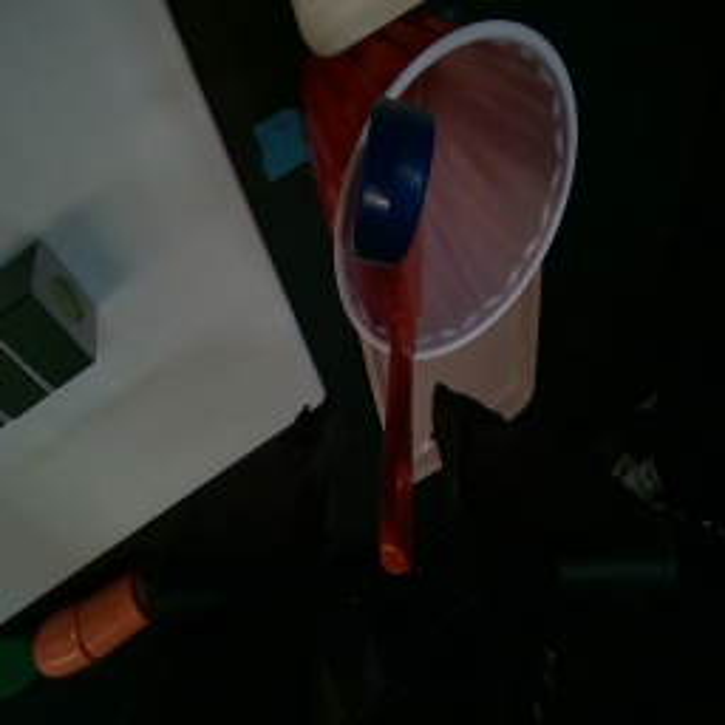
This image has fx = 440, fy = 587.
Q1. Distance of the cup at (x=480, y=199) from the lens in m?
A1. 0.216

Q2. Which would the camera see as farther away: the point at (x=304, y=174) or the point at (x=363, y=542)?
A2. point at (x=363, y=542)

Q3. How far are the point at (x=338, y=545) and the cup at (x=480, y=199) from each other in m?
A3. 0.304

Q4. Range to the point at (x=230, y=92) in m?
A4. 0.194

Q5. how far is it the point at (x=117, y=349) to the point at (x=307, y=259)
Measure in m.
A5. 0.108

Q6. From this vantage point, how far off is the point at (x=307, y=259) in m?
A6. 0.255

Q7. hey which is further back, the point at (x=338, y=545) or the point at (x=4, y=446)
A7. point at (x=338, y=545)

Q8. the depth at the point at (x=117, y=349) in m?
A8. 0.233

